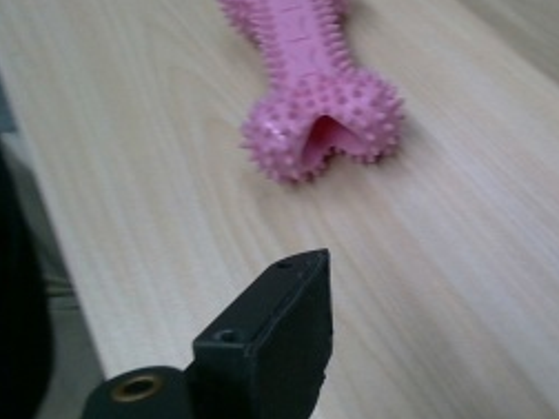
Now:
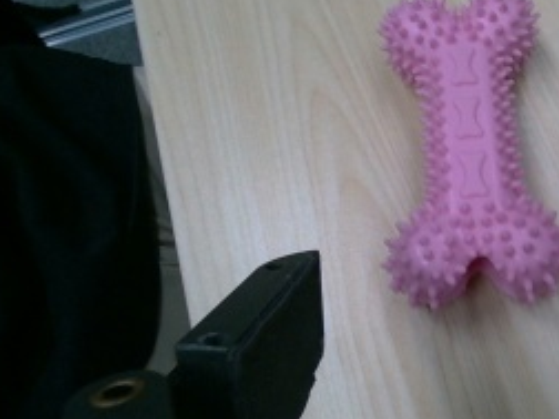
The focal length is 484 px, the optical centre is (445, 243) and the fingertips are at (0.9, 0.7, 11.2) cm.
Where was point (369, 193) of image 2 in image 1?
[231, 125]
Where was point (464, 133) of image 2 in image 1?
[294, 38]
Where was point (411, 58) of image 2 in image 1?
[245, 8]
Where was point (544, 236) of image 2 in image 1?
[369, 85]
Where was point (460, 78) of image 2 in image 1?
[286, 7]
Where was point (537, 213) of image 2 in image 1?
[362, 74]
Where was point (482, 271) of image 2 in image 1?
[334, 145]
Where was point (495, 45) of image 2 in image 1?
out of view
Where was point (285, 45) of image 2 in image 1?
[140, 41]
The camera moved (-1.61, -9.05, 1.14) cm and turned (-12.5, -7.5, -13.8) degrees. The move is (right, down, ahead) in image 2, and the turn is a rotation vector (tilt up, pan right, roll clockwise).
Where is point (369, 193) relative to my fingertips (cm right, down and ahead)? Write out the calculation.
In image 1: (231, 125)
Lens distortion: small
With the camera's turn undone = (231, 125) rotated by (12.5, 7.5, 13.8) degrees = (335, -30)
Shift in y = -30 - 193 = -223 px
Pixels from centre = -30 - 243 = -273 px
Depth = (focal length × move down - pixels from centre × move ahead) / shift = (484 × (-9.05) - (-273) × 1.14) / (-223) = (-4380.2 - (-311.22)) / (-223) = -4068.98 / (-223) = 18.2 cm
Right of the camera = (x - centre x) × depth / focal length = (369 - 445) × 18.2 / 484 = -2.9 cm
Down from the camera = (y - centre y) × depth / focal length = (193 - 243) × 18.2 / 484 = -1.9 cm
From the fingertips = (right, down, depth) - fingertips = (-2.9, -1.9, 18.2) - (0.9, 0.7, 11.2) = (-3.8, -2.6, 7.0) cm
Between the fingers? no
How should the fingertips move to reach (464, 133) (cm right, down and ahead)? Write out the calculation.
In image 1: (294, 38)
Lens distortion: small
With the camera's turn undone = (294, 38) rotated by (12.5, 7.5, 13.8) degrees = (417, -120)
Shift in y = -120 - 133 = -253 px
Pixels from centre = -120 - 243 = -363 px
Depth = (focal length × move down - pixels from centre × move ahead) / shift = (484 × (-9.05) - (-363) × 1.14) / (-253) = (-4380.2 - (-413.82)) / (-253) = -3966.38 / (-253) = 15.7 cm
Right of the camera = (x - centre x) × depth / focal length = (464 - 445) × 15.7 / 484 = 0.6 cm
Down from the camera = (y - centre y) × depth / focal length = (133 - 243) × 15.7 / 484 = -3.6 cm
From the fingertips = (right, down, depth) - fingertips = (0.6, -3.6, 15.7) - (0.9, 0.7, 11.2) = (-0.3, -4.3, 4.5) cm
Between the fingers? no
